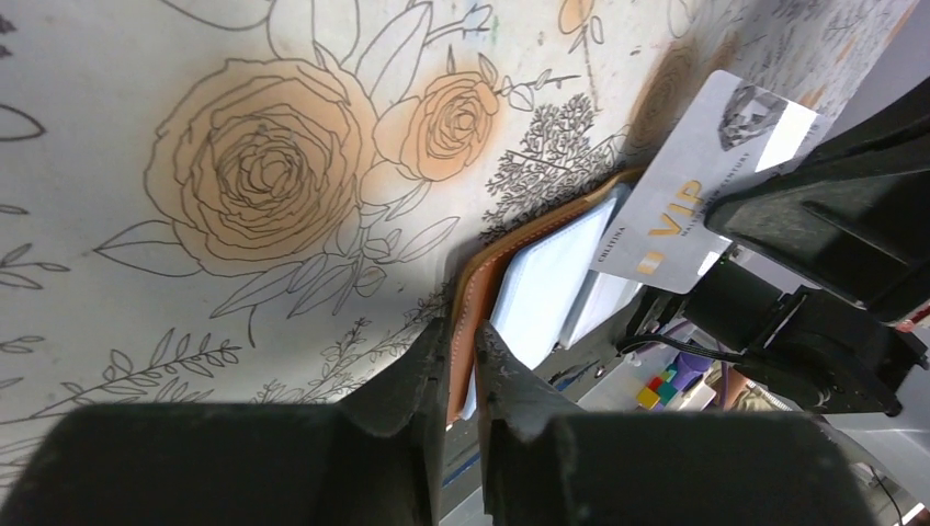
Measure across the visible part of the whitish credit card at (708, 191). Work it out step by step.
Actual size ≈ 8.4 cm
Edge pixels: (646, 284), (774, 95)
Size in pixels = √((774 − 646)² + (284 − 95)²) = 228 px
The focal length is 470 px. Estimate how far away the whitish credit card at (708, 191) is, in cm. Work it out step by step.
Distance = focal length × actual size ÷ size in pixels = 470 × 8.4 ÷ 228 = 17.3 cm
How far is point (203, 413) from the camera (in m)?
0.033
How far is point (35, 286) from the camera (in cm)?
6.6
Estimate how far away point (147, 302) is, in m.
0.079
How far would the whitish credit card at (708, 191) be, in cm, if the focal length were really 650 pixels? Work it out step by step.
Distance = focal length × actual size ÷ size in pixels = 650 × 8.4 ÷ 228 = 23.9 cm
